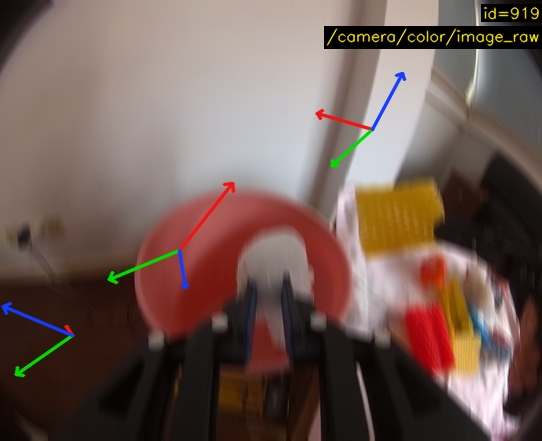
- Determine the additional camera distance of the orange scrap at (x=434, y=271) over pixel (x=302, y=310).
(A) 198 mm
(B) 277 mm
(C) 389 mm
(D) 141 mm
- D
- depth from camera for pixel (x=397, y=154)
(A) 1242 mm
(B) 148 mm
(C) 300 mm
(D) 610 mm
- D
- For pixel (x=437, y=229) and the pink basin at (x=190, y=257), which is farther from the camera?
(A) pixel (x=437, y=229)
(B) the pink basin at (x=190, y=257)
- B
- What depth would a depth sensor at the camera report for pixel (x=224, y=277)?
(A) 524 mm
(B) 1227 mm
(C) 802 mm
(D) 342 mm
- D
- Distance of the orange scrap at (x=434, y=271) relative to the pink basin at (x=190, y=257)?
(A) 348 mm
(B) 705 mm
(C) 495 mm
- A
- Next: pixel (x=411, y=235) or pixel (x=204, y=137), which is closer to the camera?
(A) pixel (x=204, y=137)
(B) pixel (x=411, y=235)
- B
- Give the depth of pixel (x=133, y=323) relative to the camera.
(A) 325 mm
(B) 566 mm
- B
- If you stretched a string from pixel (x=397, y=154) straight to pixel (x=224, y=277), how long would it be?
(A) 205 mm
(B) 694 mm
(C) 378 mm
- B
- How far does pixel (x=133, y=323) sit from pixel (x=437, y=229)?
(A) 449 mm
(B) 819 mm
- B
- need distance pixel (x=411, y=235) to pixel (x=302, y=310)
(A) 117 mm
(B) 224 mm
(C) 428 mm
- A
